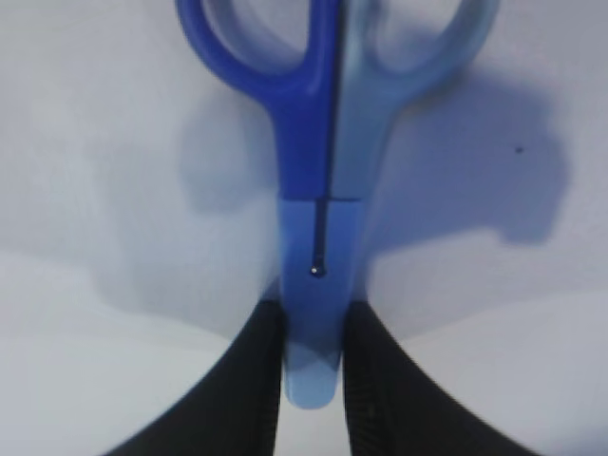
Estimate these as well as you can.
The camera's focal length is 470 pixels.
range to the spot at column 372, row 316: 11 cm
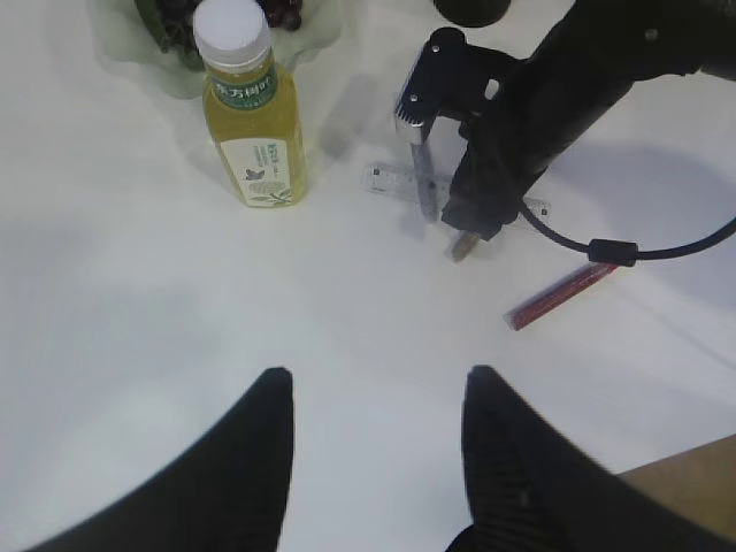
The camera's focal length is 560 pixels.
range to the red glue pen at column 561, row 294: 47 cm
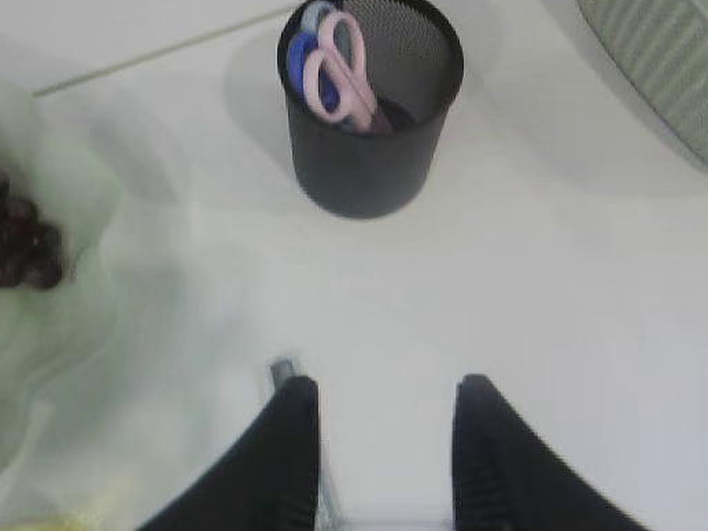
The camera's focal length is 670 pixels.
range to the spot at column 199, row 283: 37 cm
